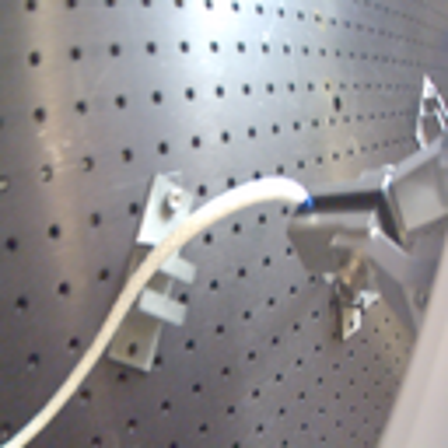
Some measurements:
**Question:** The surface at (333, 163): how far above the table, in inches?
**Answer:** 0.0 in

